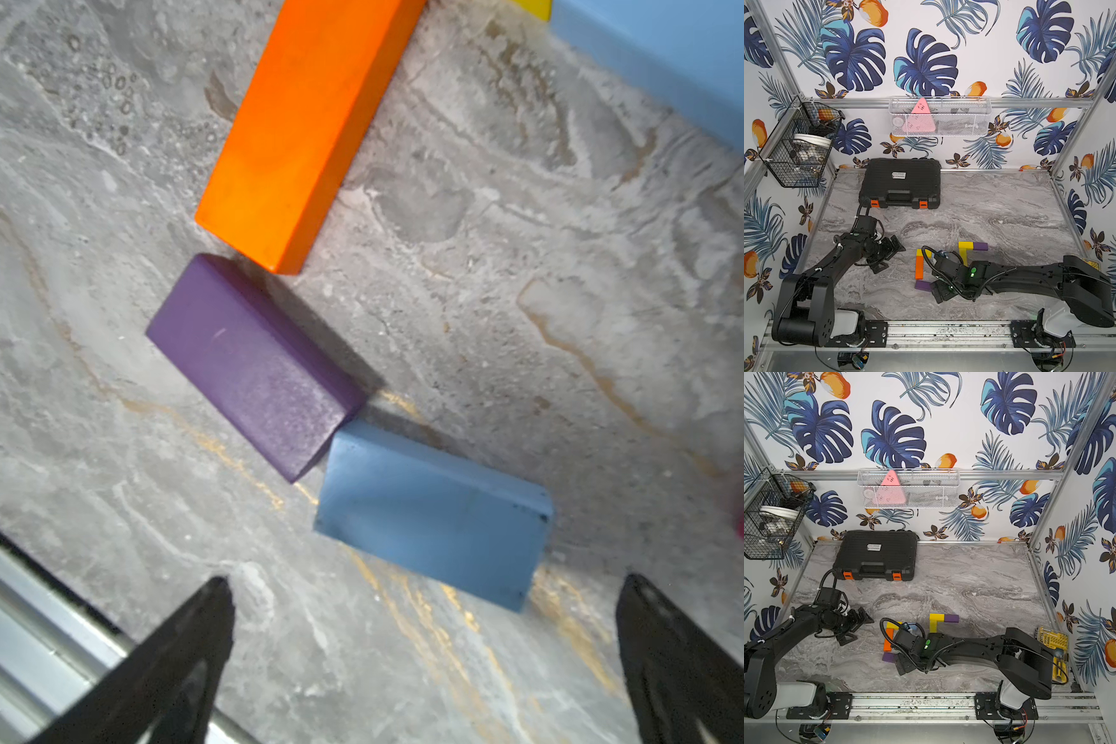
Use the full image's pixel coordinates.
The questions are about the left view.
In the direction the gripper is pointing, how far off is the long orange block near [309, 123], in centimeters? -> 6.3 cm
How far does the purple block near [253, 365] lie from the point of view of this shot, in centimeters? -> 11.9 cm
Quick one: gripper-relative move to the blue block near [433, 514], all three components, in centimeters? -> right by 0.0 cm / up by 0.3 cm / forward by 2.2 cm
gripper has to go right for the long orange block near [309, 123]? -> no
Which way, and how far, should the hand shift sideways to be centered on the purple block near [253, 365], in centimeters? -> left by 5.0 cm
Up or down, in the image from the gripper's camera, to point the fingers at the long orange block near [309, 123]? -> up
